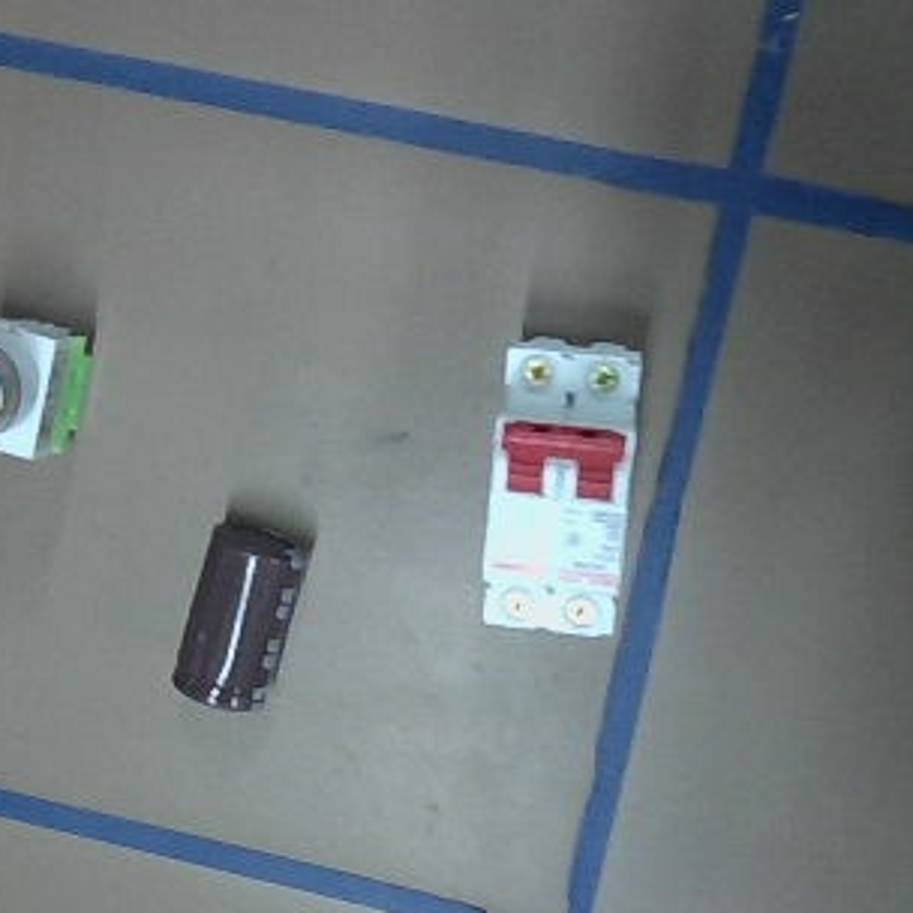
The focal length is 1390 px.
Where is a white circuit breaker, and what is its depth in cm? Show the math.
Position in the image: (569, 424)
Edges: (548, 630), (572, 345)
Apparent size = √((572 - 548)² + (630 - 345)²) = 286 px
Real size ≈ 8.1 cm
Distance from the camera = focal length × real size / apparent size = 1390 × 8.1 / 286 = 39.4 cm
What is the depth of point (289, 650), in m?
0.451
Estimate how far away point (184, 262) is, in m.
0.434
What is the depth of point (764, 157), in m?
0.402
